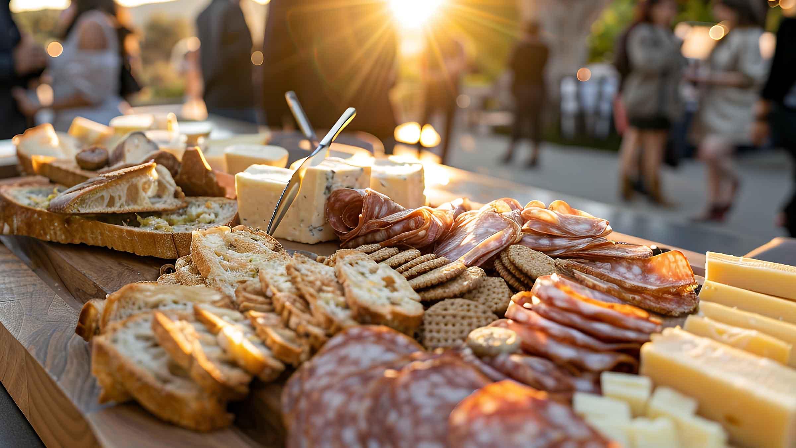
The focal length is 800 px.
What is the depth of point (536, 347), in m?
0.43
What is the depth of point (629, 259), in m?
0.55
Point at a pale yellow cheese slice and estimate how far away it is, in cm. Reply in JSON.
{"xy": [739, 338], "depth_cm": 42.5}
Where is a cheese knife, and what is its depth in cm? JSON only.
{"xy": [302, 168], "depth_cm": 63.7}
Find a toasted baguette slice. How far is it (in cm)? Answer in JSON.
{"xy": [154, 377], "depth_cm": 40.5}
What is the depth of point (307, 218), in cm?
65.3
